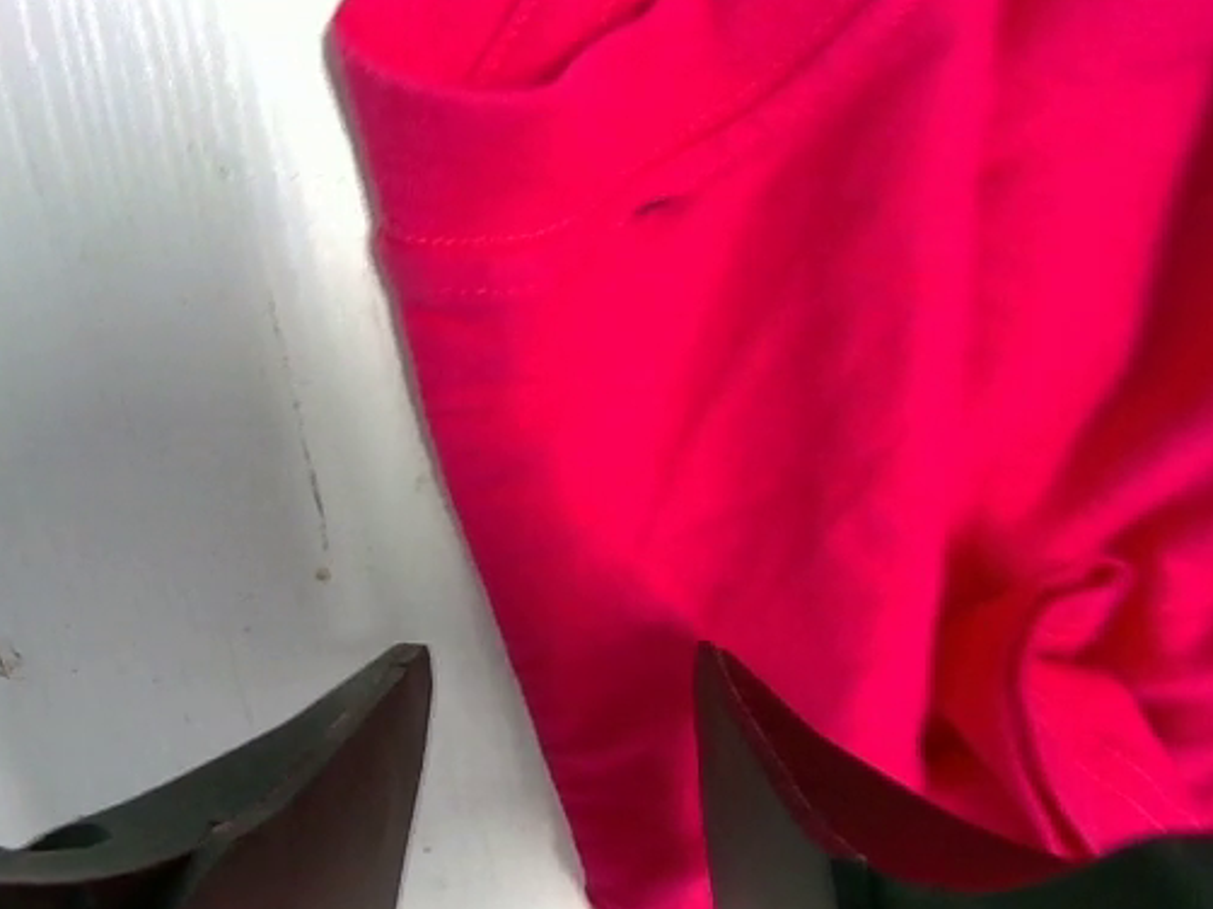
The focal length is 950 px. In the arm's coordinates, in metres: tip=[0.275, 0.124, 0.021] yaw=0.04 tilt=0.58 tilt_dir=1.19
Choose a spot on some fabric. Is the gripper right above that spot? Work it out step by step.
Fabric: at (890, 325)
Where the gripper would land: (549, 646)
Offset right in the picture ≈ 0.043 m
Offset up in the picture ≈ 0.053 m
Picture right, in the arm's axes = (cos(yaw), sin(yaw)) = (cos(0.04), sin(0.04)) = (0.999, 0.040)
Picture up, in the arm's axes = (-sin(yaw), cos(yaw)) = (-0.040, 0.999)
Move = offset right × picture right + offset up × picture up = 0.043 × (0.999, 0.040) + 0.053 × (-0.040, 0.999) = (0.041, 0.055) m
New position = tip + move = (0.275, 0.124) + (0.041, 0.055) = (0.316, 0.179) m
Distance to move = √(0.041² + 0.055²) = 0.069 m
Lined up (within 0.02 m)? 0.069 ≥ 0.02, so no
